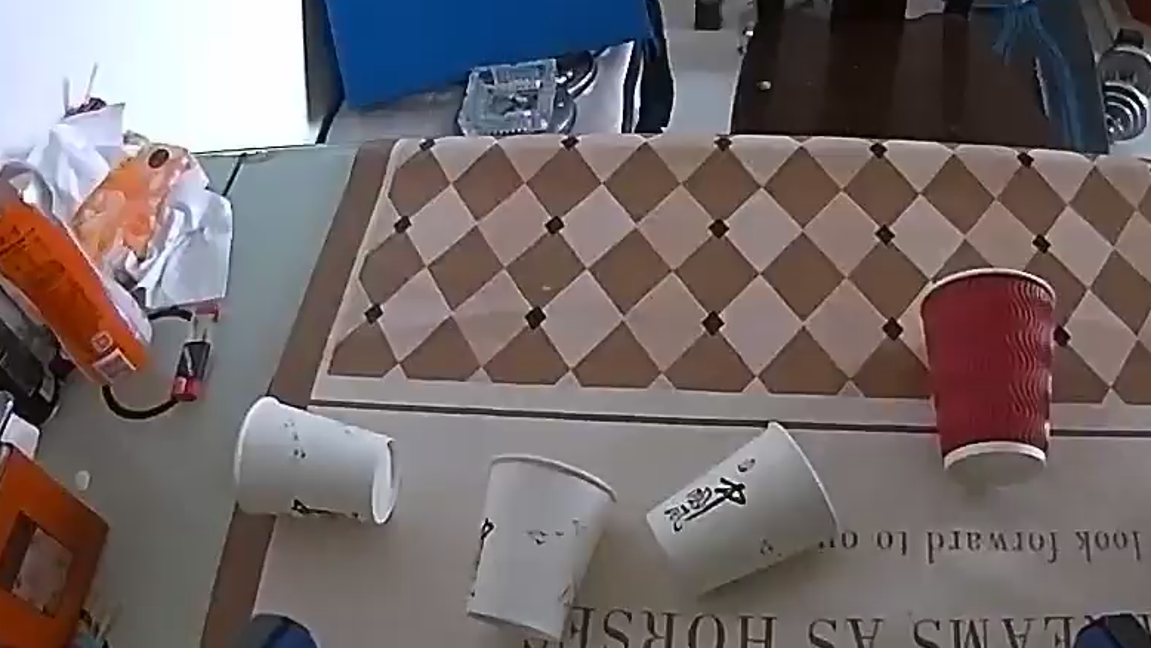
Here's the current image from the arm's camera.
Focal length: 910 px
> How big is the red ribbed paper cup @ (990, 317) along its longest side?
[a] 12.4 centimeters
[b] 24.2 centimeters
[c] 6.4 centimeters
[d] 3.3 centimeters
[a]
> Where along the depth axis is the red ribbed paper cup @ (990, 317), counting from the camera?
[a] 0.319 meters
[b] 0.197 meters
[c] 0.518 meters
[c]
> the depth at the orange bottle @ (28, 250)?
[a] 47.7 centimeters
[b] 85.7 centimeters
[a]
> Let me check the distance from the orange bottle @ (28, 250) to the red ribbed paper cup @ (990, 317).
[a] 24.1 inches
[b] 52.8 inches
[a]
